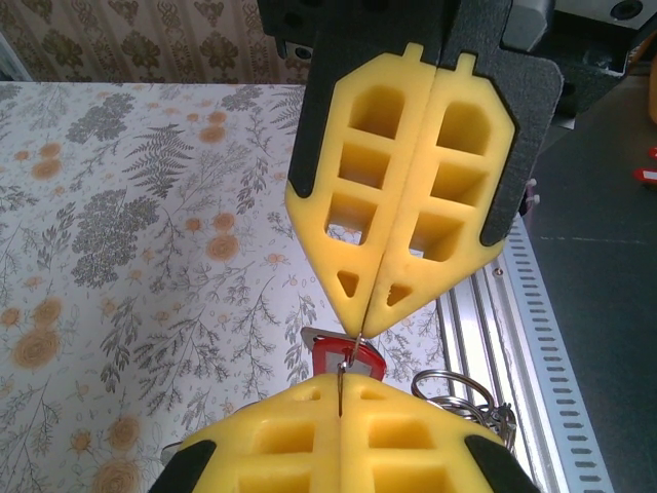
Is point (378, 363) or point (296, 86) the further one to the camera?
point (296, 86)

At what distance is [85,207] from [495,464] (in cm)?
59.6

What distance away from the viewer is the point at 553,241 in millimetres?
507

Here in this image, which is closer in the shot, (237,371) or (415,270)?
(415,270)

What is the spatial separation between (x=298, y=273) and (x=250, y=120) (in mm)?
297

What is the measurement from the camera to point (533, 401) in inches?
15.54

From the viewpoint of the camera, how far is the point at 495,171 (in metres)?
0.085

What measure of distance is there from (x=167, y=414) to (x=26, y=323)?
20.1cm

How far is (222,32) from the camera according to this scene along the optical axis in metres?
0.685

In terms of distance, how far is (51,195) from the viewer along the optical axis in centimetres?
54.3

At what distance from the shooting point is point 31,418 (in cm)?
38.0

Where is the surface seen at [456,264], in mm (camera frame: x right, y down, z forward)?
(28, 4, 89)

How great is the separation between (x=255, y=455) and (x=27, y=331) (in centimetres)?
49.2

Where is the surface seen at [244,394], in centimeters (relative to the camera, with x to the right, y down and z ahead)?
(-8.6, 14.6, 39.5)

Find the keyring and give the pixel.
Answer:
(452,385)

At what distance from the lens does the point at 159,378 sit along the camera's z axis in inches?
15.87

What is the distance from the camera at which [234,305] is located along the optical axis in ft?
1.481

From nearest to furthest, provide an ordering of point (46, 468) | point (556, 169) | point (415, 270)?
point (415, 270) → point (46, 468) → point (556, 169)
